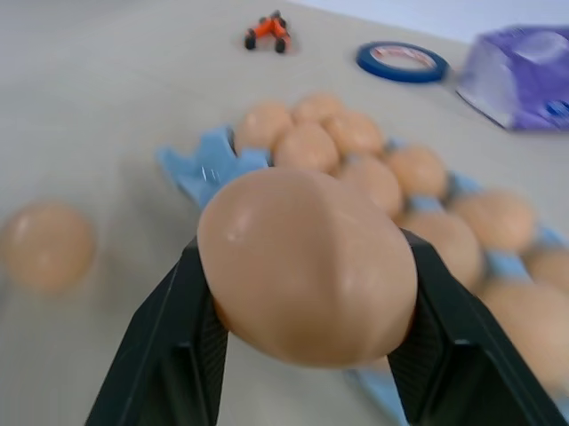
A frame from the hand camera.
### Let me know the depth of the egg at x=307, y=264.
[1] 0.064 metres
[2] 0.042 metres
1

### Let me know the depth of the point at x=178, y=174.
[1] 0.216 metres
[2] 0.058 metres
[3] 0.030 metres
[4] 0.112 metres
1

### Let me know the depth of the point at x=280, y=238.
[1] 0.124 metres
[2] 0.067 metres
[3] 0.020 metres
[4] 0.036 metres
2

